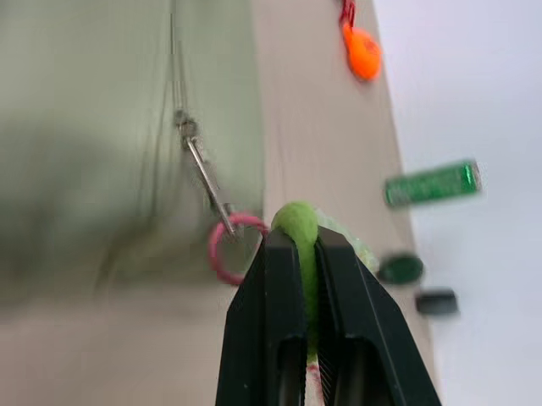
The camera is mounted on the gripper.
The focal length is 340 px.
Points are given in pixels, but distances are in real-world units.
The distance separating the spot at pixel column 364, row 271 and the spot at pixel column 391, row 267 is roughly 0.448 m.
The nearer to the camera, of the spot at pixel column 389, row 98 and the spot at pixel column 364, row 271, is the spot at pixel column 364, row 271.
The distance between the lens and the spot at pixel column 391, row 267 is 0.486 m.
Comparing the spot at pixel column 378, row 108 with the spot at pixel column 328, row 293, the object at greater depth is the spot at pixel column 378, row 108.
Of the spot at pixel column 456, row 305 and the spot at pixel column 315, row 357, the one with the larger depth is the spot at pixel column 456, row 305.
The spot at pixel column 378, row 108 lies at a distance from the spot at pixel column 315, row 357 of about 0.637 m.
